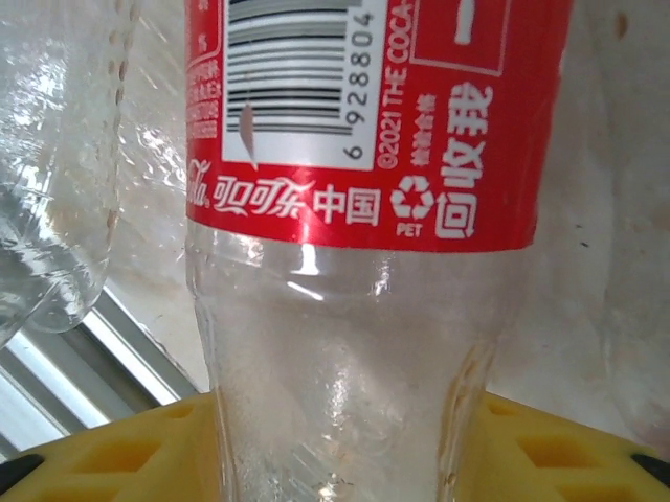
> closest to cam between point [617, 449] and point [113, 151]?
Of point [113, 151] and point [617, 449], the one nearer the lens is point [617, 449].
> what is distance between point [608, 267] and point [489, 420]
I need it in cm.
The distance separating point [608, 267] and point [489, 420] is roughly 6.6 cm.
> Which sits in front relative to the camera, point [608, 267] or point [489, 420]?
Comparing point [608, 267] with point [489, 420], the nearer to the camera is point [489, 420].
